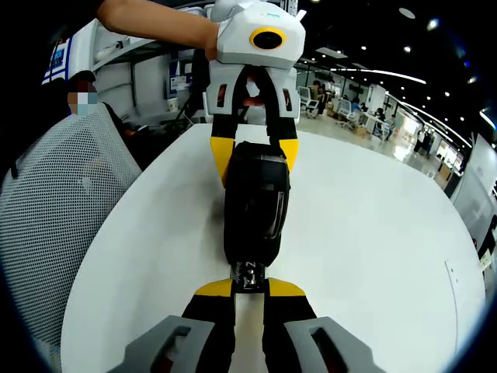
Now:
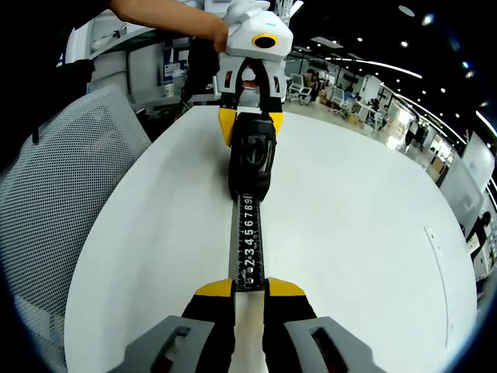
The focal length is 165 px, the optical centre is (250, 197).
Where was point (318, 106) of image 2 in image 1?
[326, 119]
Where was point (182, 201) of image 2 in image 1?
[169, 263]
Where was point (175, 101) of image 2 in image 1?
[180, 116]
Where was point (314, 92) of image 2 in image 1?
[321, 104]
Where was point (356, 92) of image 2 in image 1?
[362, 103]
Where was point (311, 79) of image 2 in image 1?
[318, 91]
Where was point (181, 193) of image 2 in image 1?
[168, 251]
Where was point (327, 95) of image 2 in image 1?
[334, 108]
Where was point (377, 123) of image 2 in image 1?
[384, 133]
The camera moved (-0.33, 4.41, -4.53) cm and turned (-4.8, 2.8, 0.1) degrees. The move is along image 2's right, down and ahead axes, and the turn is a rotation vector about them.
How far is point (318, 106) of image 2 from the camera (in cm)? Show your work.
Match in image 1: (326, 119)
Lens distortion: too large to triangulate
Depth ≈ 368.0 cm
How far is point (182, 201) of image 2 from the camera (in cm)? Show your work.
Match in image 1: (169, 263)
Lens distortion: too large to triangulate
Depth ≈ 17.4 cm
